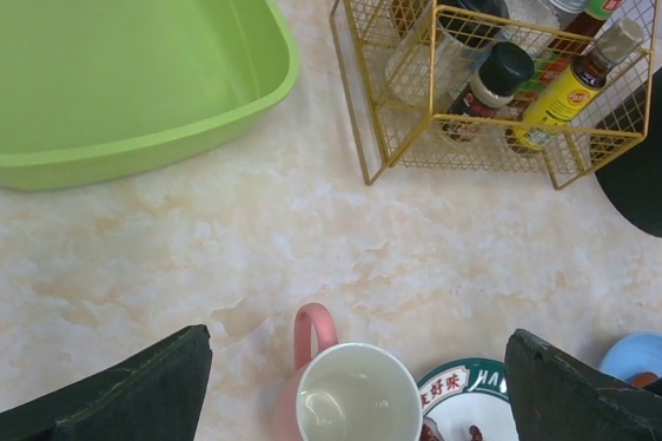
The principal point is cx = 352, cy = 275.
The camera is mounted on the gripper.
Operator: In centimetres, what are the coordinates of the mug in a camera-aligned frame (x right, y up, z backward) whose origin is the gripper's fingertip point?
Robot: [-0.2, -8.6, -22.8]
